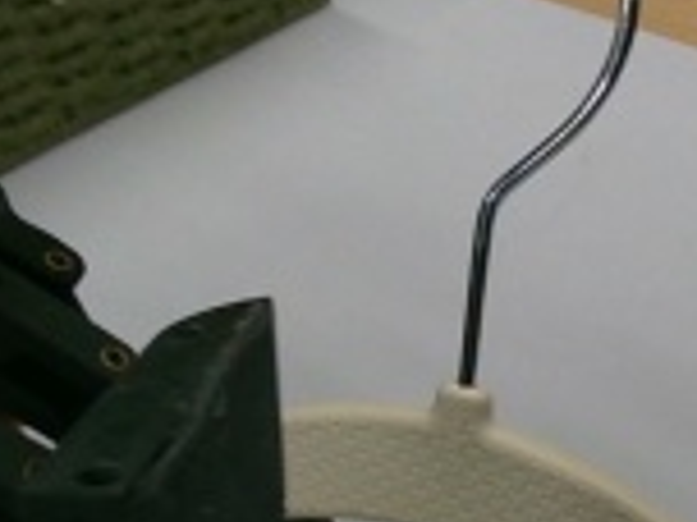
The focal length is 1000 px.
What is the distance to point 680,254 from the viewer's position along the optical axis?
323mm

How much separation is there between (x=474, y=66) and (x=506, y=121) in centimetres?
4.6

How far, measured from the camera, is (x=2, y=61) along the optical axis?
15.47 inches

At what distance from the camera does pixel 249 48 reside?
1.532 ft

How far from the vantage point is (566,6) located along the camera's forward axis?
1.643 ft

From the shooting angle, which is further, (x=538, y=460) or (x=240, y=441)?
(x=538, y=460)

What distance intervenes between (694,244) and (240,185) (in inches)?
6.68

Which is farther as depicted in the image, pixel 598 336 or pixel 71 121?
pixel 71 121

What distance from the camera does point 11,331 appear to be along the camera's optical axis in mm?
173

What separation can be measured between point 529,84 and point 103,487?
36.9 centimetres

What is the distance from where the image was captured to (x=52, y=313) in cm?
17.8

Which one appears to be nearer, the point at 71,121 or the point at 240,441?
the point at 240,441

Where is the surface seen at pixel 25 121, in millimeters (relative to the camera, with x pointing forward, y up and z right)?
(409, 53, -122)

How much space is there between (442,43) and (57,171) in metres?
0.171

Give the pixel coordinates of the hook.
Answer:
[625,6]

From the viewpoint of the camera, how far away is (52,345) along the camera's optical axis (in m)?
0.173

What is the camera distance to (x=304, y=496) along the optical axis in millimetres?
155

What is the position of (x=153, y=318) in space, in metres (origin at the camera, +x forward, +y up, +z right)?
(0.335, -0.019, -0.061)
